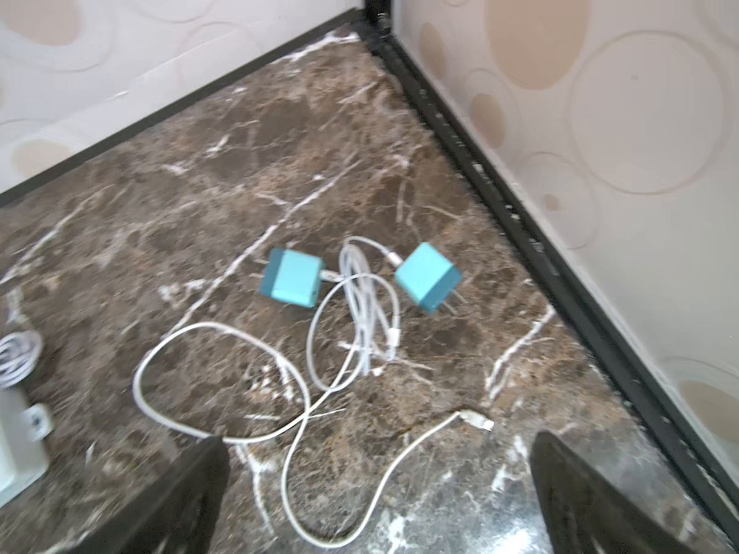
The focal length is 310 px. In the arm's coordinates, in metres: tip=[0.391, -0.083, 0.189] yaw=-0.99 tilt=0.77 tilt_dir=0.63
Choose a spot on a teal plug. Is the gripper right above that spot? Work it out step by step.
Teal plug: at (427, 275)
Spot straight below the gripper: (389, 405)
Offset right in the image: about 0.032 m
Offset up in the image: about 0.098 m
Image right, in the arm's axes = (cos(yaw), sin(yaw)) = (cos(-0.99), sin(-0.99)) = (0.549, -0.836)
Image up, in the arm's axes = (-sin(yaw), cos(yaw)) = (0.836, 0.549)
Move = offset right * image right + offset up * image up = 0.032 * (0.549, -0.836) + 0.098 * (0.836, 0.549) = (0.099, 0.027) m
New position = tip + move = (0.391, -0.083) + (0.099, 0.027) = (0.490, -0.056) m
Length of the move = sqrt(0.099^2 + 0.027^2) = 0.103 m
Lined up (within 0.02 m)? 0.103 >= 0.02, so no
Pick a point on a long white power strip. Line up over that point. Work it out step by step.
Long white power strip: at (15, 425)
Spot straight below the gripper: (389, 405)
Offset right in the image: about -0.303 m
Offset up in the image: about -0.017 m
Image right, in the arm's axes = (cos(yaw), sin(yaw)) = (cos(-0.99), sin(-0.99)) = (0.549, -0.836)
Image up, in the arm's axes = (-sin(yaw), cos(yaw)) = (0.836, 0.549)
Move = offset right * image right + offset up * image up = -0.303 * (0.549, -0.836) + (-0.017) * (0.836, 0.549) = (-0.181, 0.244) m
New position = tip + move = (0.391, -0.083) + (-0.181, 0.244) = (0.210, 0.161) m
Length of the move = sqrt((-0.181)^2 + 0.244^2) = 0.304 m
Lined up to begin with (within 0.02 m)? 0.304 >= 0.02, so no
